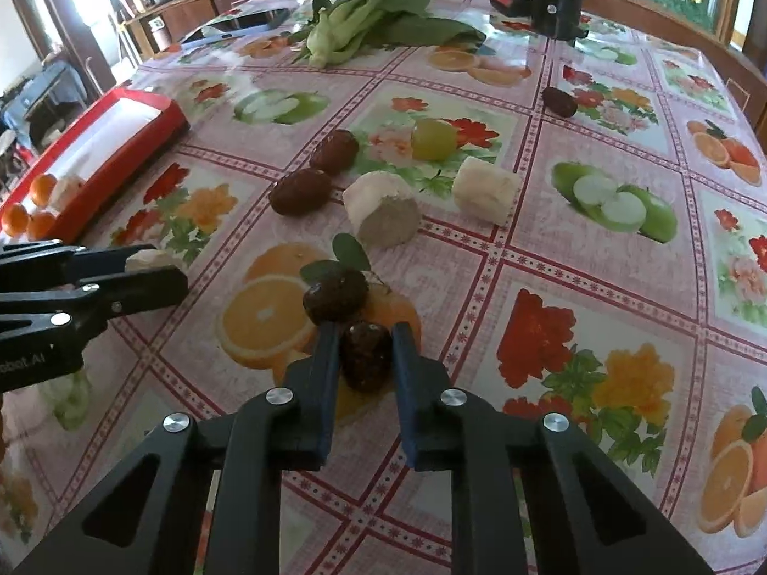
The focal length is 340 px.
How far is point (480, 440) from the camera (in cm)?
6.1
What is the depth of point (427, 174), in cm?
17.4
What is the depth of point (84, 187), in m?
0.18
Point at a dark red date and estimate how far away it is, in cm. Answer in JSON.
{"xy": [366, 356], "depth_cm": 11.1}
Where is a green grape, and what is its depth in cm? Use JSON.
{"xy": [435, 139], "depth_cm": 16.8}
